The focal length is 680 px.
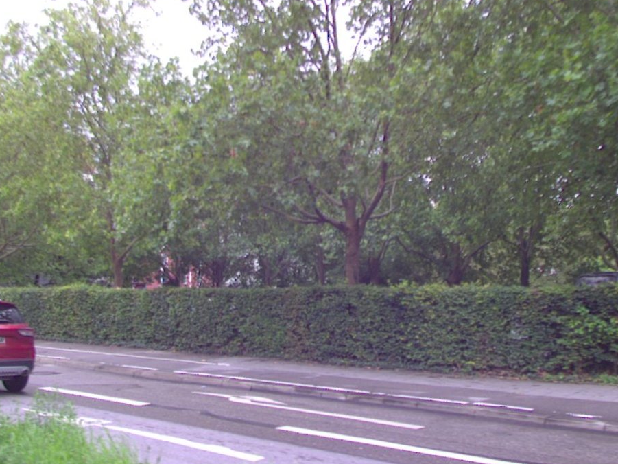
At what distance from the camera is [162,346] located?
20235 mm

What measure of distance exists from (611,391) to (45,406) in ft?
31.1

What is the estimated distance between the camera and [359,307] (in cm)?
1565

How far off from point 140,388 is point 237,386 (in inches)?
75.7

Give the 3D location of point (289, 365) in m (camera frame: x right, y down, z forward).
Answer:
(-0.50, 3.17, 16.48)

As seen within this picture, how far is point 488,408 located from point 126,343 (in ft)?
46.9

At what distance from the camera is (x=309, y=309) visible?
16581mm

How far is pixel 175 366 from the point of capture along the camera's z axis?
16457mm

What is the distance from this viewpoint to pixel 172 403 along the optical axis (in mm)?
11020

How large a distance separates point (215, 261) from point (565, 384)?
4448 centimetres

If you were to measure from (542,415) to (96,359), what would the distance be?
12758mm

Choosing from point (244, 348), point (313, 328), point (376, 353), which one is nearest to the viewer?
point (376, 353)

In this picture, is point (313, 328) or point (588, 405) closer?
point (588, 405)

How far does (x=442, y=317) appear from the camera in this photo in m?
14.6

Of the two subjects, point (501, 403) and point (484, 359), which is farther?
point (484, 359)

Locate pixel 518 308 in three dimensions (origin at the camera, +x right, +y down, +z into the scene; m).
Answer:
(4.13, 1.48, 13.52)

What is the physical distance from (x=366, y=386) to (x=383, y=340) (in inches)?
103

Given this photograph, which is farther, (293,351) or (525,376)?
(293,351)

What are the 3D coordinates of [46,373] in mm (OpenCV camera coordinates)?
(-4149, 2177, 10565)

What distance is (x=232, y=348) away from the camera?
1818 centimetres

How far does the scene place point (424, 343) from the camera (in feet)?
48.2

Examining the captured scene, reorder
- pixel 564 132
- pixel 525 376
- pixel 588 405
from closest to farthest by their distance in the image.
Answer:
1. pixel 588 405
2. pixel 564 132
3. pixel 525 376

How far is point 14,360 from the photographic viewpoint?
10.2 meters
